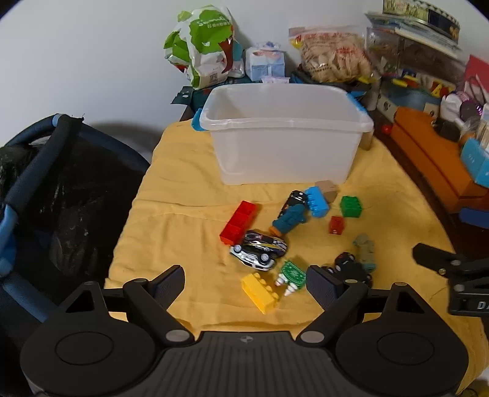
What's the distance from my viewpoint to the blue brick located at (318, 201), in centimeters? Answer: about 35.9cm
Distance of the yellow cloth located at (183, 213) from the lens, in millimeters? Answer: about 383mm
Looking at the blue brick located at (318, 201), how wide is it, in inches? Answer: about 1.3in
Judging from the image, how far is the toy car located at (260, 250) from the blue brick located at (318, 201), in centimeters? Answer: about 12.9cm
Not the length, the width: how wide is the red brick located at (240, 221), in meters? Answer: about 0.033m
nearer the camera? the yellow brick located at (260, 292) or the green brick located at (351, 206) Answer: the yellow brick
